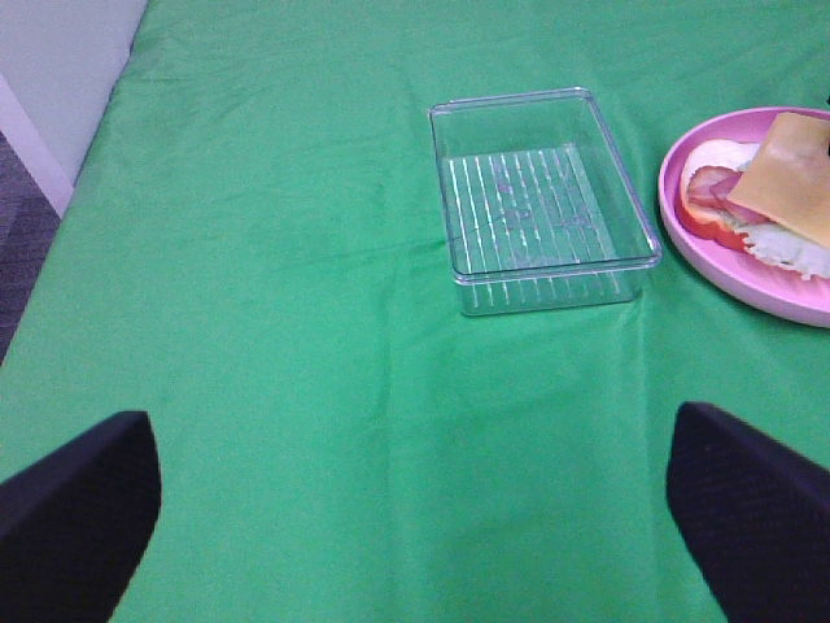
Question: If you want to line up with the plate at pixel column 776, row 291, is it a left or a right move?
Answer: right

Question: If you want to line up with the cheese at pixel column 785, row 184, is it a left or a right move?
Answer: right

Question: If you want to line up with the sandwich, is it a left or a right move?
Answer: right

Question: Along the approach axis only, how far from the fingertips to the sandwich? Roughly is fine.
Answer: roughly 324 millimetres

Question: Estimate how much forward motion is left before the fingertips draw even with the plate. Roughly is fine.
Answer: roughly 294 millimetres

Question: Quick one: depth of the cheese at pixel column 785, row 184? Roughly is fine.
Answer: roughly 439 millimetres

